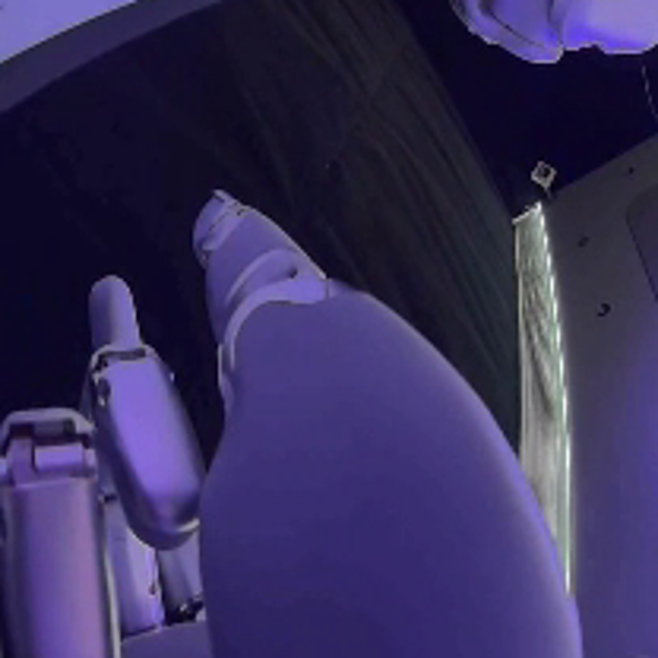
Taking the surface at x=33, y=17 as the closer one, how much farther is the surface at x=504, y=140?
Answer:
about 2.7 m
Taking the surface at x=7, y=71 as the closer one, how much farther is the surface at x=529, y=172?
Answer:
about 2.8 m
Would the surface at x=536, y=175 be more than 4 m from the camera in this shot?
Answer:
no
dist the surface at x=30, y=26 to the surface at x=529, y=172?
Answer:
about 3.3 m
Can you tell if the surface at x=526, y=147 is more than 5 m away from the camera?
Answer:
no
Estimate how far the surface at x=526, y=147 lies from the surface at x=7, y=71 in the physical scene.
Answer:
about 3.3 m
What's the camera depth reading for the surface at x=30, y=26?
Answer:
about 0.2 m
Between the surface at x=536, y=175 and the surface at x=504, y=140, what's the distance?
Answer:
about 0.3 m
